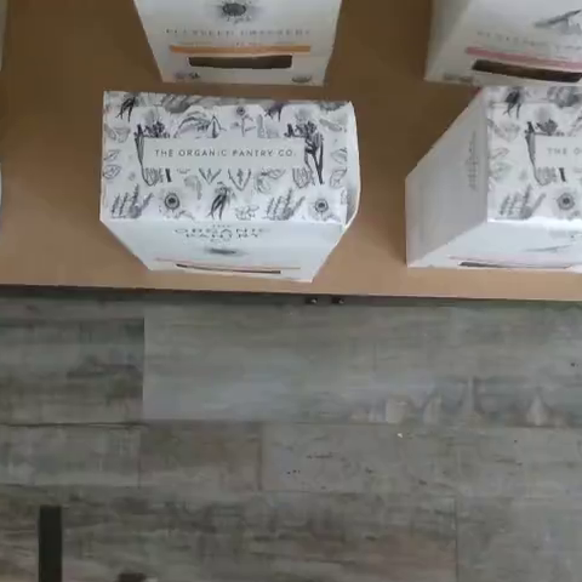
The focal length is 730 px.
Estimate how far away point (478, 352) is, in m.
0.583
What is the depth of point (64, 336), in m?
0.607
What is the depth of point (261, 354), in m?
0.595
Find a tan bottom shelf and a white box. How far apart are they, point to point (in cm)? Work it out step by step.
Tan bottom shelf: at (55, 146), depth: about 54.7 cm
White box: at (228, 182), depth: about 34.6 cm
Difference in the image plane: about 13.7 cm
Depth difference = 54.7 - 34.6 = 20.1 cm
Total distance = sqrt(difference in the image plane^2 + depth difference^2) = sqrt(13.7^2 + 20.1^2) = 24.3 cm
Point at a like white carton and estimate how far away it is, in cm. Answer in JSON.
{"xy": [497, 176], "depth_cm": 34.3}
